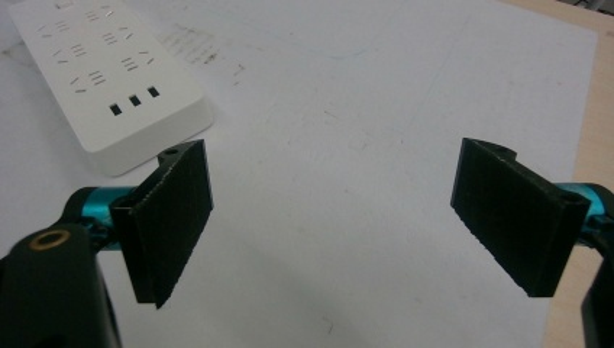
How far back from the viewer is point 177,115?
219mm

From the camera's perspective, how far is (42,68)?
0.785ft

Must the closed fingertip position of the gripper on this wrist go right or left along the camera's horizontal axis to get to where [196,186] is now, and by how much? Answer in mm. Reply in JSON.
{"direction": "left", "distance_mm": 43}

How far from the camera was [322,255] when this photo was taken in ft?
0.63

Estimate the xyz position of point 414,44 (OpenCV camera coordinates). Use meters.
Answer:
(0.108, -0.129, 0.312)

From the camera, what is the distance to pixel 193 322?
171mm

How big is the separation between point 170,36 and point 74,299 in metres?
0.32

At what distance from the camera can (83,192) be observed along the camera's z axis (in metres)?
0.08

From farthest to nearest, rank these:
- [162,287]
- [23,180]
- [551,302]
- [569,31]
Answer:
1. [569,31]
2. [23,180]
3. [551,302]
4. [162,287]

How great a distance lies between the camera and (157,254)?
7.4 centimetres

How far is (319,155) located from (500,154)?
0.497ft

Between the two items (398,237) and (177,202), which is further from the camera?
(398,237)

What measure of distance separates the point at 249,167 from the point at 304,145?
0.147ft

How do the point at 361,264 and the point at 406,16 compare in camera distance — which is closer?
the point at 361,264

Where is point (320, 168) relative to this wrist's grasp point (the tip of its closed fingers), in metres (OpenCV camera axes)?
(0.001, -0.010, 0.116)

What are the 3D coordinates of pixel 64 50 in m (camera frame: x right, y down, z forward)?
(-0.195, -0.099, 0.252)

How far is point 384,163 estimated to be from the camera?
0.762 feet

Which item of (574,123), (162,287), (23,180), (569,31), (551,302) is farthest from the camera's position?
(569,31)

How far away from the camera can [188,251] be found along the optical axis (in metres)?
0.09

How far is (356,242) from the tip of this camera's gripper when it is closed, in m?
0.10

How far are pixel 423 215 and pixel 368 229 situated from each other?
0.130 feet

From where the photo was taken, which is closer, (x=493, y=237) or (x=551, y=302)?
(x=493, y=237)

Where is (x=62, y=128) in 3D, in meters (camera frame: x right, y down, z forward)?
(-0.191, -0.035, 0.245)

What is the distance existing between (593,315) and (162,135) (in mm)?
231

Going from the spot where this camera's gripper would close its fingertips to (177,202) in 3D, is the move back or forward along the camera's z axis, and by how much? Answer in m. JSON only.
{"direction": "back", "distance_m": 0.027}

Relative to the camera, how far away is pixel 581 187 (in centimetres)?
8.3

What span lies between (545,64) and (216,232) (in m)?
0.33
